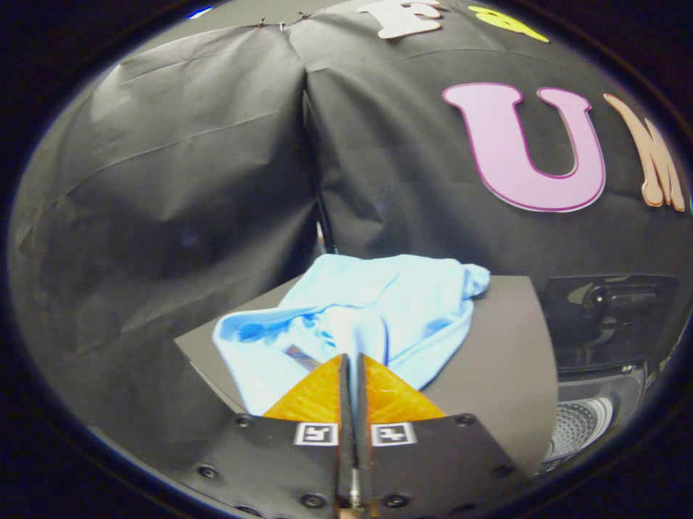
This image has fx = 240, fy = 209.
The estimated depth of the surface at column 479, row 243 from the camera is 38.3 centimetres.
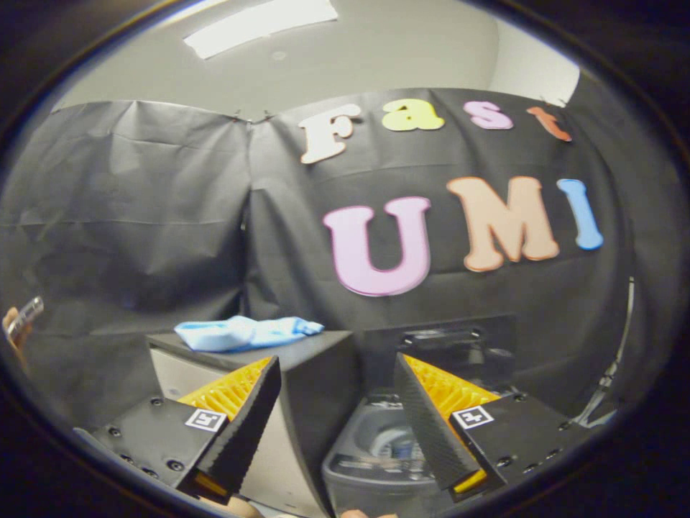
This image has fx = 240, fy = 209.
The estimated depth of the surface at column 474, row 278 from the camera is 58.5 centimetres.
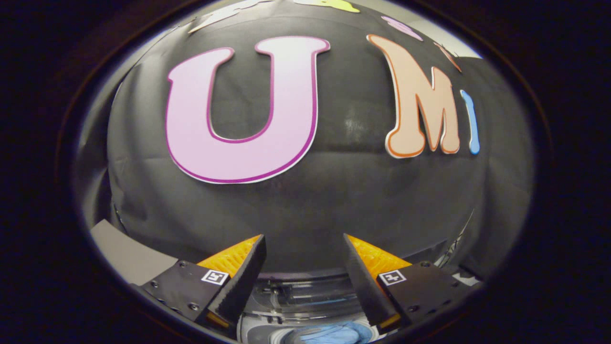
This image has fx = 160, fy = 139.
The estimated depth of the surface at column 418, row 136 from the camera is 22.4 centimetres.
